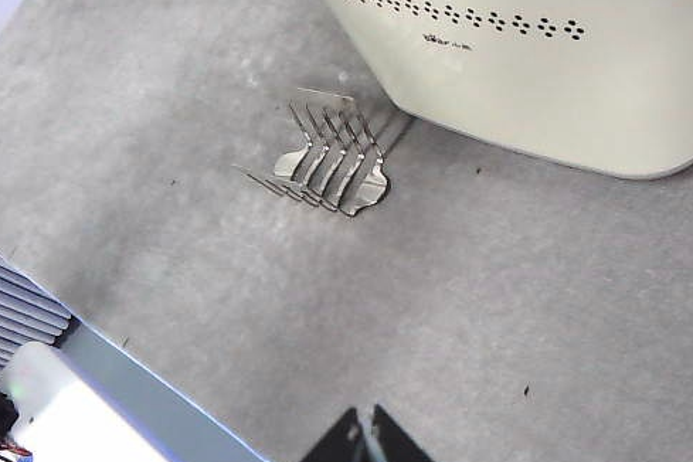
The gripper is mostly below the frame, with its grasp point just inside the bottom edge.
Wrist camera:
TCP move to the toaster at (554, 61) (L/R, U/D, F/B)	right 0.093 meters, then up 0.067 meters, then forward 0.236 meters
